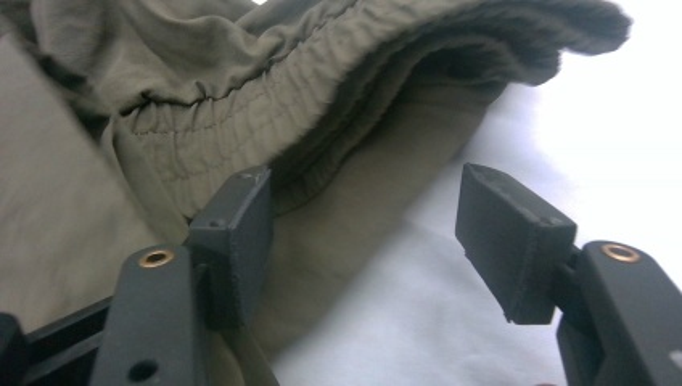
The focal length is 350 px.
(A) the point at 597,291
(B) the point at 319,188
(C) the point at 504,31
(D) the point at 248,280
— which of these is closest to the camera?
(A) the point at 597,291

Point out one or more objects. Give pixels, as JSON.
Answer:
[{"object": "elastic waistband", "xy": [266, 121]}]

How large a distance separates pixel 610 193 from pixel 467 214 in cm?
9.7

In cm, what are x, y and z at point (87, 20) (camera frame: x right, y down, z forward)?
(-16.5, -11.3, 22.6)

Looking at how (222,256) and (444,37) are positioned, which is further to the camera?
(444,37)

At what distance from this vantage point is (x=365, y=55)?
124 mm

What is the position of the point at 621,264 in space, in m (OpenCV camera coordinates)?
(0.052, 0.013, 0.064)

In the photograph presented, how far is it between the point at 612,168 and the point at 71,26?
31.9cm

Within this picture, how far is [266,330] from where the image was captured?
144 mm

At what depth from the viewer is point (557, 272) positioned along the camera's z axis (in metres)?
0.073

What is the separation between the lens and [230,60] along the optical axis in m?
0.202

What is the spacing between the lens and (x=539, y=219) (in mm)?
73

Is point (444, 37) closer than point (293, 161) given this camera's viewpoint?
Yes

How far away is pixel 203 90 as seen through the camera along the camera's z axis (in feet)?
0.666

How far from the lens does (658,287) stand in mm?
59

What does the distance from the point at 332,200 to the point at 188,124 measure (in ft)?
0.308

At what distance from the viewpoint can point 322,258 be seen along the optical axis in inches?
6.19
